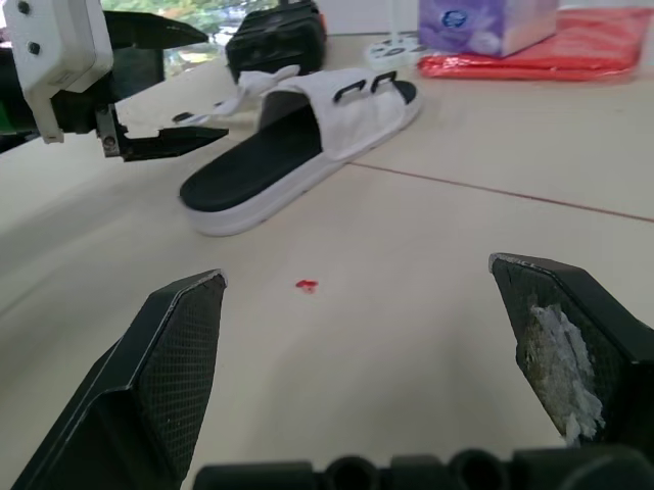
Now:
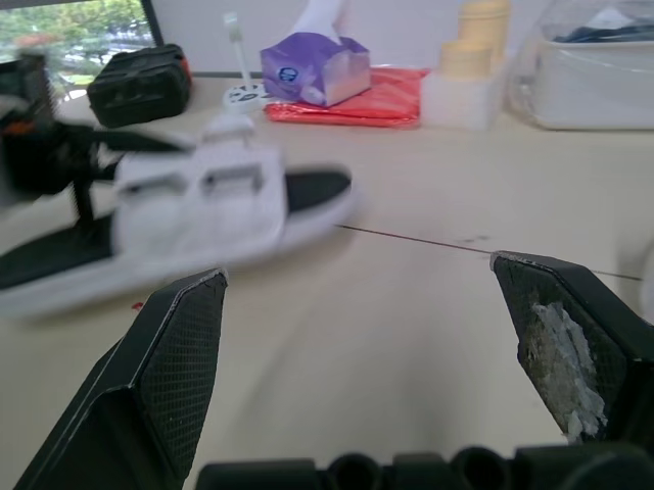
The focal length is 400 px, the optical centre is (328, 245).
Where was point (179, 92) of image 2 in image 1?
[317, 47]
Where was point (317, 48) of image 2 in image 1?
out of view
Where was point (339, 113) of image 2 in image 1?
[519, 65]
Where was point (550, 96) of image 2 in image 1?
out of view
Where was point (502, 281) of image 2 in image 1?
on the gripper
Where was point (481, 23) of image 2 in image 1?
out of view
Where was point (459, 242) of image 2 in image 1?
out of view
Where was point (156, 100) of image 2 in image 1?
[293, 58]
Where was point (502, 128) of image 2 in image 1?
out of view
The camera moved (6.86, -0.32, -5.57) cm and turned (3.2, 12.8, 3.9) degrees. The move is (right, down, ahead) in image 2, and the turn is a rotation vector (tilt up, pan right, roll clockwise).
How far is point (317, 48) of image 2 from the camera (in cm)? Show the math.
In image 1: out of view, so can't triangulate
Depth ~ 46.3 cm
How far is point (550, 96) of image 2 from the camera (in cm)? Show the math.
In image 1: out of view, so can't triangulate
Depth ~ 39.1 cm
